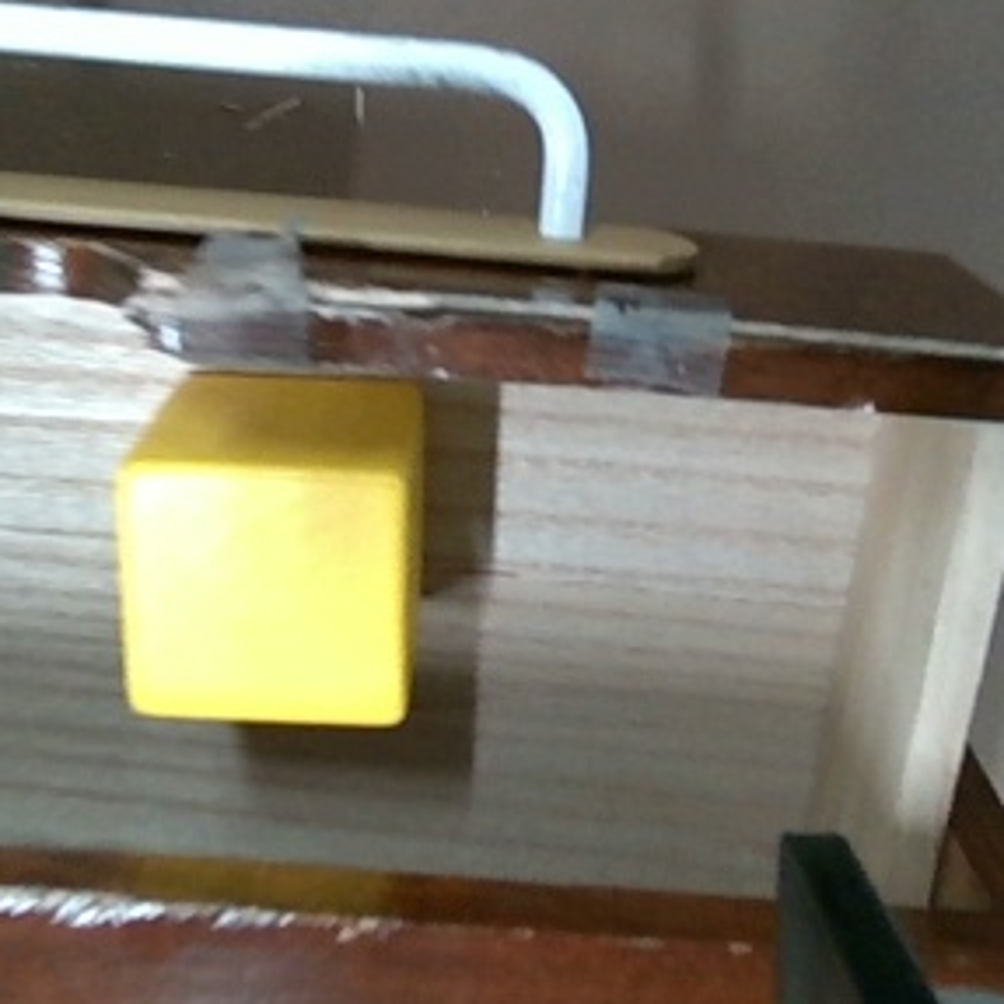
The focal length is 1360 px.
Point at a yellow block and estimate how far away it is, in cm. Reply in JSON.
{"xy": [267, 491], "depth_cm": 22.8}
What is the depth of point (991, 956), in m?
0.214
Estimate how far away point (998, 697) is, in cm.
43.1
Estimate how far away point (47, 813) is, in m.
0.305
